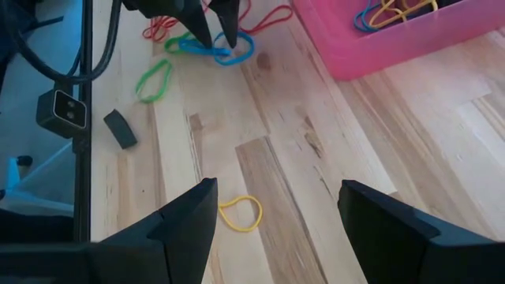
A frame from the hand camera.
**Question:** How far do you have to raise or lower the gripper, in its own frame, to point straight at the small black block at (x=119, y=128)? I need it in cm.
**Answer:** 3.8 cm down

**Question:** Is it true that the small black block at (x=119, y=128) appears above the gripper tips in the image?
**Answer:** yes

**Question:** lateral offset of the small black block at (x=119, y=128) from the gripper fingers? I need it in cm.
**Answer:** 17.9 cm left

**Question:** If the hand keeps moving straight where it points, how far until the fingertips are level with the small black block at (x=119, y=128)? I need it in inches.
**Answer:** 8.0 in

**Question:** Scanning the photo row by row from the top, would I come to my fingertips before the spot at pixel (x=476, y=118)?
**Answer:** no

